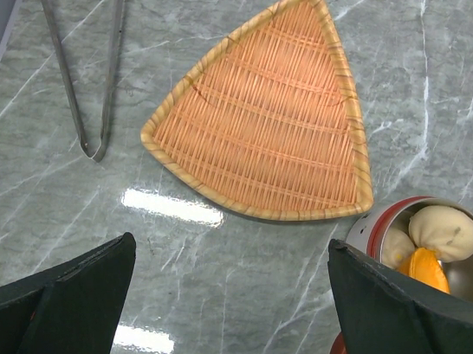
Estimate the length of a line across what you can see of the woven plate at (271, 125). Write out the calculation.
Actual span ≈ 21.4 cm
Edges: (148, 149), (356, 96)
Span in pixels = √((356 - 148)² + (149 - 96)²) = 215 px
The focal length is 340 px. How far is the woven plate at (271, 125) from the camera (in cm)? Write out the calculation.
Depth = focal length × actual span / span in pixels = 340 × 21.4 / 215 = 33.8 cm
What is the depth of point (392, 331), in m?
0.085
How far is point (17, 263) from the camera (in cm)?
32.4
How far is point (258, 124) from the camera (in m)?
0.357
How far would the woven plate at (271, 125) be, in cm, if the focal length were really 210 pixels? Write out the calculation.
Depth = focal length × actual span / span in pixels = 210 × 21.4 / 215 = 20.9 cm
